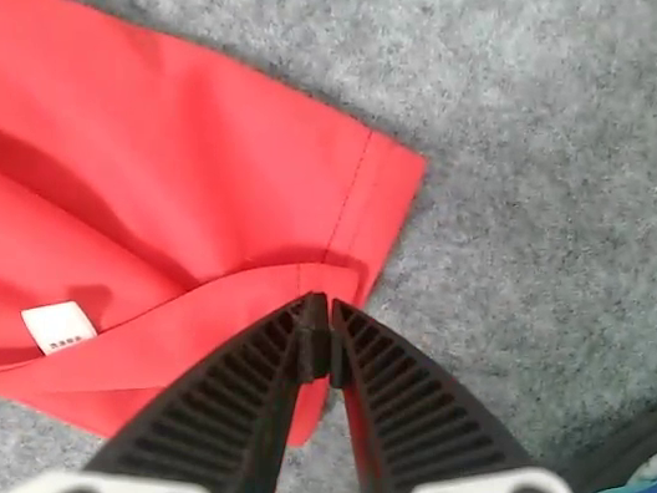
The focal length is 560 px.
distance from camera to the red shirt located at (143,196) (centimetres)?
Approx. 15.5 centimetres
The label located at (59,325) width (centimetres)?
Approx. 1.6 centimetres
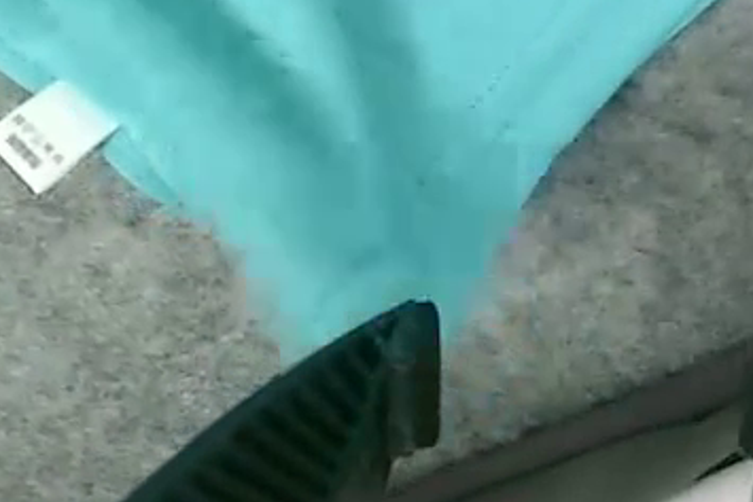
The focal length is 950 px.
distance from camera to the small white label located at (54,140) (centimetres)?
Approx. 18.3 centimetres
